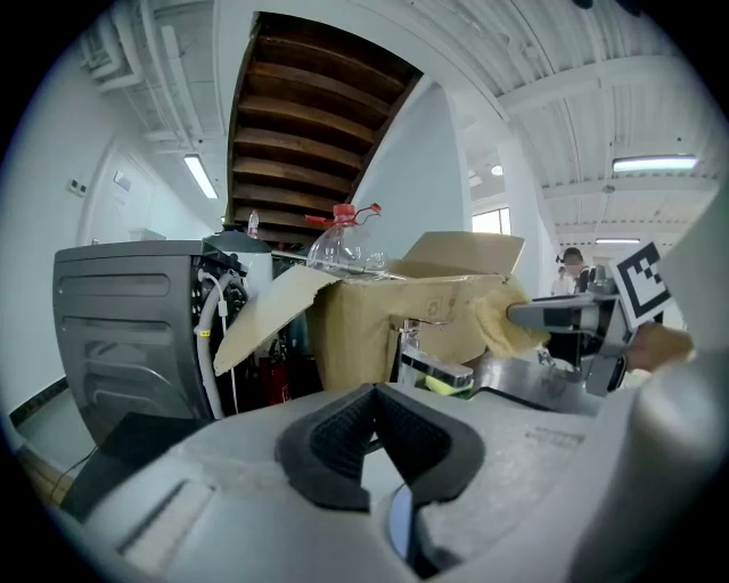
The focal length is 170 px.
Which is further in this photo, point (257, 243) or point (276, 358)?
point (257, 243)

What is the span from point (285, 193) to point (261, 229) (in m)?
0.553

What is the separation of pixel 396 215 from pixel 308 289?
1.150 m

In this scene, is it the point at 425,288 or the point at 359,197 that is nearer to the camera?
the point at 425,288

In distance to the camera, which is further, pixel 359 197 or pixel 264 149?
pixel 359 197

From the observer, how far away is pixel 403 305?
31.4 cm

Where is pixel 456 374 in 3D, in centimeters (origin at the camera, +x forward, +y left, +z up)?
(18.8, -10.9, -9.9)

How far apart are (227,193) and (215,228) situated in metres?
2.278

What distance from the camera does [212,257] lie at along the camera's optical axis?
31.0cm

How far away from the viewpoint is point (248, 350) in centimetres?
19.7

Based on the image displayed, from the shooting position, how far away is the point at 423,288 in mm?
324

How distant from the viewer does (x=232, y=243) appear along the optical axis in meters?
0.838

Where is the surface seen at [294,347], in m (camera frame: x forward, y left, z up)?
(1.159, 0.532, -0.388)

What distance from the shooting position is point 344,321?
29.7 cm

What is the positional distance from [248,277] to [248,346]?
907mm

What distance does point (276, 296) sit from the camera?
350 mm

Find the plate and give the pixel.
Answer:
(398,518)

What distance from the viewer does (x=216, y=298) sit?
1.018 ft
